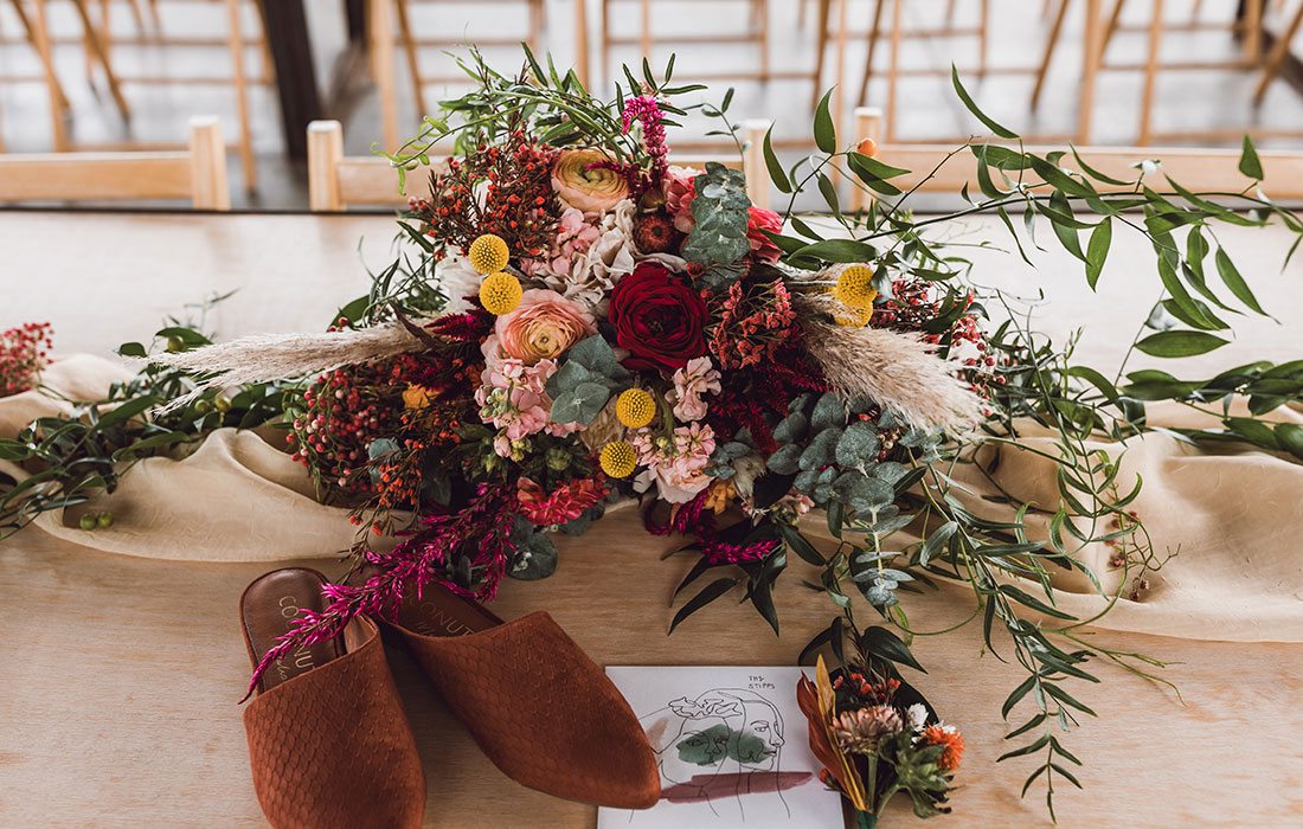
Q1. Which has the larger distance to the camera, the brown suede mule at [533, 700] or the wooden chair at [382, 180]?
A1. the wooden chair

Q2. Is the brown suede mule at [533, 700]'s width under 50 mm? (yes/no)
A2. no

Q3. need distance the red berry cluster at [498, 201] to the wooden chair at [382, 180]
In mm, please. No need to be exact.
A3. approximately 608 mm

